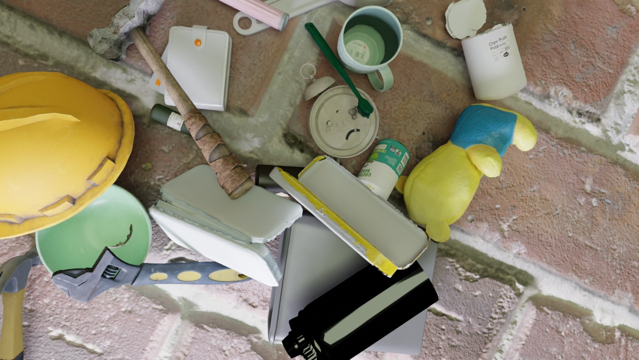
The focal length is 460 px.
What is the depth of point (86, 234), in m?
0.614
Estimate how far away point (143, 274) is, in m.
0.623
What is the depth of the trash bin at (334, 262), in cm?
68.3
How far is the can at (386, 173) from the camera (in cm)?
68.2
